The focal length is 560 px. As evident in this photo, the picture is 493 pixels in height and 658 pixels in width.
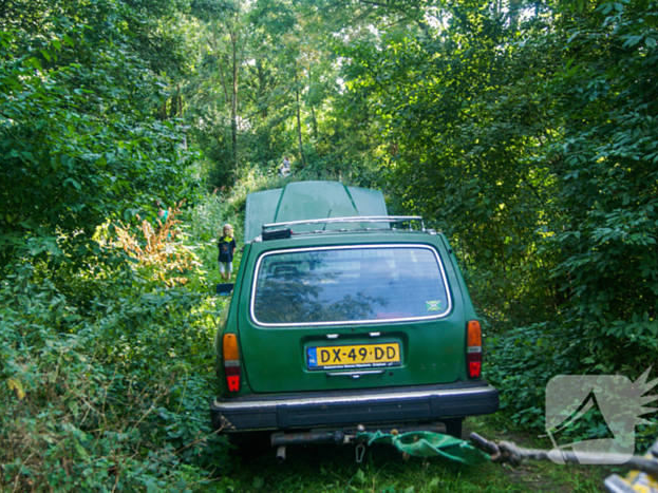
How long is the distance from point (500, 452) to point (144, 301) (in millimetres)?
3147

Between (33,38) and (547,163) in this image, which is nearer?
(547,163)

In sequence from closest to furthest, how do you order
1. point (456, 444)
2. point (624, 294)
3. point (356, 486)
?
point (456, 444)
point (356, 486)
point (624, 294)

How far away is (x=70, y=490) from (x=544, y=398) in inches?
161

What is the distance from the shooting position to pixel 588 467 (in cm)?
405

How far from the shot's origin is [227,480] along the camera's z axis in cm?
391

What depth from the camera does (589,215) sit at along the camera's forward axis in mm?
4686

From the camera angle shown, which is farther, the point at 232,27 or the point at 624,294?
the point at 232,27

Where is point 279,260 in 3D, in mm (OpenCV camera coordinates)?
(-366, 101, 4107)

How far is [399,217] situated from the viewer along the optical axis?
185 inches

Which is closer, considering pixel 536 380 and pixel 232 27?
pixel 536 380

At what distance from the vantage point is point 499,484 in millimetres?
3887

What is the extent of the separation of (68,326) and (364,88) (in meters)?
8.46

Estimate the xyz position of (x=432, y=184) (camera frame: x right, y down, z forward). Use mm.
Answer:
(1778, -1070, 9494)

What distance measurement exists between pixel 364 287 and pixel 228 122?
34.1 metres

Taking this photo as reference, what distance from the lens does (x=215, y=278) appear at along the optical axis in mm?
14050

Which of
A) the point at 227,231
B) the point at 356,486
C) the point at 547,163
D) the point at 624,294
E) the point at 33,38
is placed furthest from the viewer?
the point at 227,231

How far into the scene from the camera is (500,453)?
211 centimetres

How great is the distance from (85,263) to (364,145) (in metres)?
24.9

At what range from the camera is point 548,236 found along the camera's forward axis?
6189 millimetres

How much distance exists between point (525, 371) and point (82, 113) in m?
5.80

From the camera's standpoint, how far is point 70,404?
2.96 m

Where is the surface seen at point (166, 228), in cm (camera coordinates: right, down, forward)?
(-304, -34, 1045)
